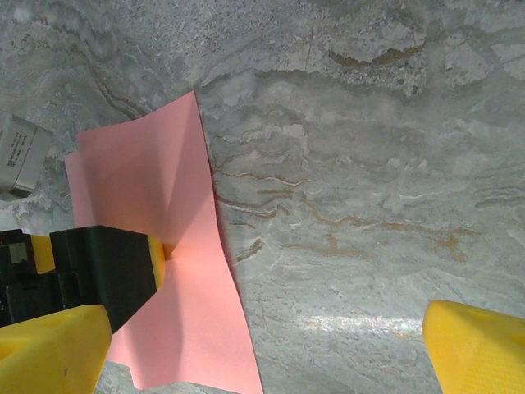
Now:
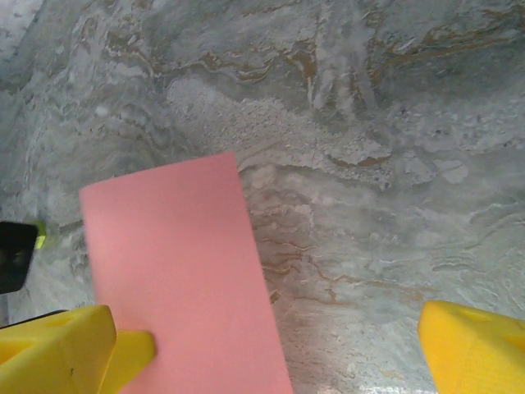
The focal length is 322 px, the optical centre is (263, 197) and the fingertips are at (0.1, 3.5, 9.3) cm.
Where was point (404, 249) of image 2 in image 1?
[435, 179]
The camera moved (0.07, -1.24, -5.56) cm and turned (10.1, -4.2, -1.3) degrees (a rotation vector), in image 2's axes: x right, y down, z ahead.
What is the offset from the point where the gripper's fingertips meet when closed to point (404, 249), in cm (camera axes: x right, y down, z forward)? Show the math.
Match in image 1: (435, 179)
Lens distortion: small
With the camera's turn undone = (435, 179) rotated by (-10.1, 4.2, 1.3) degrees = (468, 241)
Shift in x = 468 − 404 = 64 px
Pixels from centre = 468 − 263 = 205 px
Depth = (focal length × move right − pixels from centre × move ahead) / shift = (322 × 0.07 − 205 × (-5.56)) / 64 = (22.54 − (-1139.8)) / 64 = 1162.34 / 64 = 18.2 cm
Right of the camera = (x − centre x) × depth / focal length = (404 − 263) × 18.2 / 322 = 8.0 cm
Down from the camera = (y − centre y) × depth / focal length = (249 − 197) × 18.2 / 322 = 2.9 cm
Offset = (right, down, depth) − fingertips = (8.0, 2.9, 18.2) − (0.1, 3.5, 9.3) = (7.9, -0.6, 8.9) cm
Is that point where the fingertips would close? no
